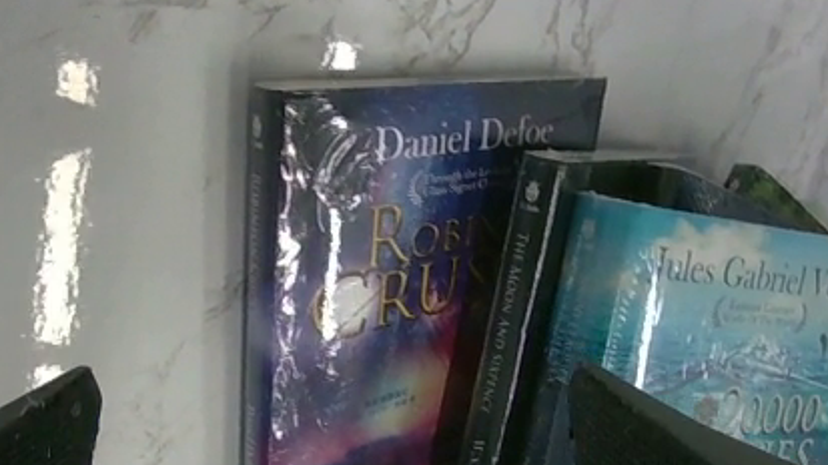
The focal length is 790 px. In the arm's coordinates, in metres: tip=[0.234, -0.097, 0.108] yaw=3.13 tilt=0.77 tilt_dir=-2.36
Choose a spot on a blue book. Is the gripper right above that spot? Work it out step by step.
Blue book: pixel (379, 181)
Going straight down, the gripper lands at: (132, 232)
Offset right in the picture ≈ 0.075 m
Offset up in the picture ≈ 0.008 m
Picture right, in the arm's axes = (cos(yaw), sin(yaw)) = (cos(3.13), sin(3.13)) = (-1.000, 0.012)
Picture up, in the arm's axes = (-sin(yaw), cos(yaw)) = (-0.012, -1.000)
Move = offset right · picture right + offset up · picture up = 0.075 · (-1.000, 0.012) + 0.008 · (-0.012, -1.000) = (-0.075, -0.007) m
Goal = tip + move = (0.234, -0.097) + (-0.075, -0.007) = (0.159, -0.104) m
Length of the move = √((-0.075)² + (-0.007)²) = 0.075 m
Lined up (within 0.02 m)? 0.075 ≥ 0.02, so no
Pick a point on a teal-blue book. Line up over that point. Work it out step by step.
Teal-blue book: pixel (740, 325)
Going straight down, the gripper lands at: (132, 232)
Offset right in the picture ≈ 0.185 m
Offset up in the picture ≈ -0.046 m
Picture right, in the arm's axes = (cos(yaw), sin(yaw)) = (cos(3.13), sin(3.13)) = (-1.000, 0.012)
Picture up, in the arm's axes = (-sin(yaw), cos(yaw)) = (-0.012, -1.000)
Move = offset right · picture right + offset up · picture up = 0.185 · (-1.000, 0.012) + (-0.046) · (-0.012, -1.000) = (-0.184, 0.048) m
Goal = tip + move = (0.234, -0.097) + (-0.184, 0.048) = (0.050, -0.049) m
Length of the move = √((-0.184)² + 0.048²) = 0.190 m
Lined up already (within 0.02 m)? 0.190 ≥ 0.02, so no
